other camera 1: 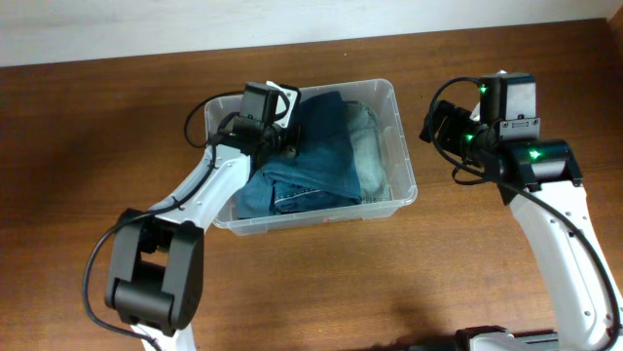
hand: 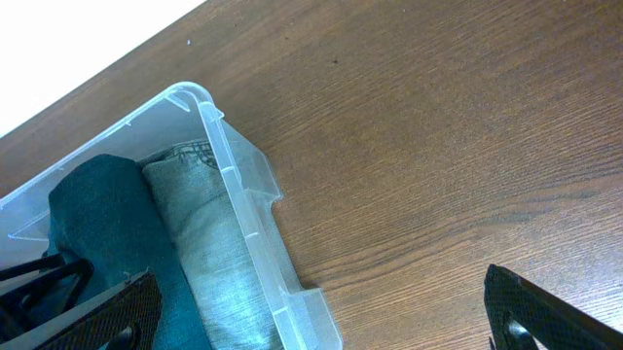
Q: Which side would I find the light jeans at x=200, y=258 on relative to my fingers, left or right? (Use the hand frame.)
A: To line up with the light jeans at x=200, y=258, the gripper must shift left.
